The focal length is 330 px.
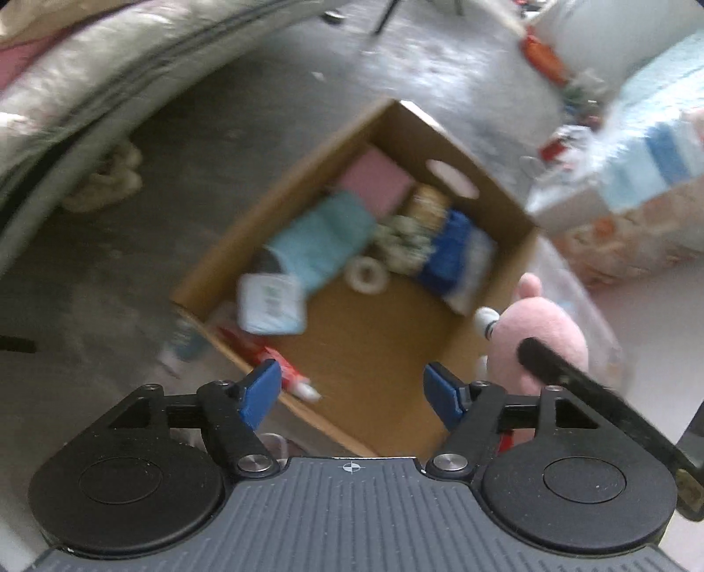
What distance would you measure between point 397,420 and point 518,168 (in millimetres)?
1180

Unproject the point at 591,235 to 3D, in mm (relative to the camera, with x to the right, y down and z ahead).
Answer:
(670, -155, 742)

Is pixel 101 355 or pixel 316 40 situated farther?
pixel 316 40

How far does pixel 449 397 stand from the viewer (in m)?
0.105

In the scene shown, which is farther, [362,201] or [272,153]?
[272,153]

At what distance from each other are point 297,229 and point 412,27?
1.468 m

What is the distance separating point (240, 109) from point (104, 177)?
45.3 cm

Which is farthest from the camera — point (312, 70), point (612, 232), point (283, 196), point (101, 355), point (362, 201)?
point (312, 70)

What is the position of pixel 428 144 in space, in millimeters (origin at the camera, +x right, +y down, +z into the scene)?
(101, -197, 407)

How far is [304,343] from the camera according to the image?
378 millimetres

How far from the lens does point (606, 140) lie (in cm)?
122.6

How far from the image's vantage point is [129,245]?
2.249ft

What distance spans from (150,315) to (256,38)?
0.724 meters

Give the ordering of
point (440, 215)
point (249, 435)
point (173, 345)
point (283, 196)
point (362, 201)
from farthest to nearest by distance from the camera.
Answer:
1. point (440, 215)
2. point (362, 201)
3. point (173, 345)
4. point (283, 196)
5. point (249, 435)

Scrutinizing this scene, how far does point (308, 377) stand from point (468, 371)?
0.180 metres

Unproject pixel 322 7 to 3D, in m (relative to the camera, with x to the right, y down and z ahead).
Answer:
(-0.087, -0.811, 0.683)

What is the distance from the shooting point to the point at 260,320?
12.54 inches

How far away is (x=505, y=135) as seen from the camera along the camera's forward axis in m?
1.178

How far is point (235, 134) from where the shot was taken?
82.5cm

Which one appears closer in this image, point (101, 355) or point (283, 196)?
point (283, 196)

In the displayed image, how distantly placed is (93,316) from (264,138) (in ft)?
2.187

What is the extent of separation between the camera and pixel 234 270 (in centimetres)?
32.7

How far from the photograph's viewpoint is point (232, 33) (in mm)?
431
